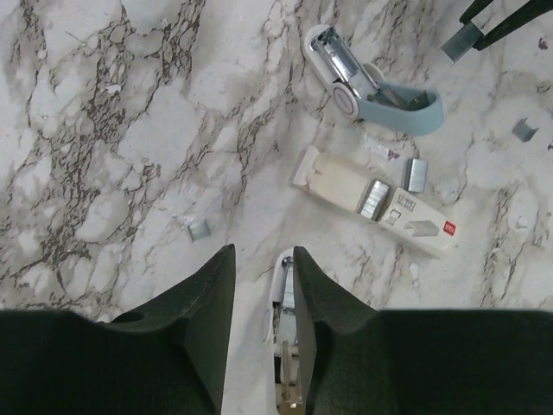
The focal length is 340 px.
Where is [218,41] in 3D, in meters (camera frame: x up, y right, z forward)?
(0.115, -0.041, 0.228)

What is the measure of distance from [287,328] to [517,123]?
0.770 ft

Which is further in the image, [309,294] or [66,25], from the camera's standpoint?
[66,25]

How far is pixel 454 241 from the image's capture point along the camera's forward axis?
231 mm

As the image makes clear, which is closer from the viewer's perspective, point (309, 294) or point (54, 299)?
point (309, 294)

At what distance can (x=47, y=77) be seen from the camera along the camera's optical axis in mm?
214

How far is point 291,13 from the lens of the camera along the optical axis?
0.23 metres

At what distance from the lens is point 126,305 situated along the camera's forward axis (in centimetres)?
22.5

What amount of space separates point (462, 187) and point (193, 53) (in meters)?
0.22

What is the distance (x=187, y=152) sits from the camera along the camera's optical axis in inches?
8.96

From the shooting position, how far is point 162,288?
8.97 inches

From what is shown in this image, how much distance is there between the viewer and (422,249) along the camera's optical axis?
0.24 metres

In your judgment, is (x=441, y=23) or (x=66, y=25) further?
(x=441, y=23)

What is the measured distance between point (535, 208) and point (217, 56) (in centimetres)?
26.8

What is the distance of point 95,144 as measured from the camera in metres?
0.22

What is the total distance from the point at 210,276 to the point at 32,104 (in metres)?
0.19

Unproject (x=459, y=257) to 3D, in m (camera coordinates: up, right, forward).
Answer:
(-0.035, 0.138, 0.258)

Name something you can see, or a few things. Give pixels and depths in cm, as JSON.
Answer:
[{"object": "opened white staple box", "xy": [371, 201], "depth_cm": 23.8}, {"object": "stapler", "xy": [363, 78], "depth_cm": 22.4}]
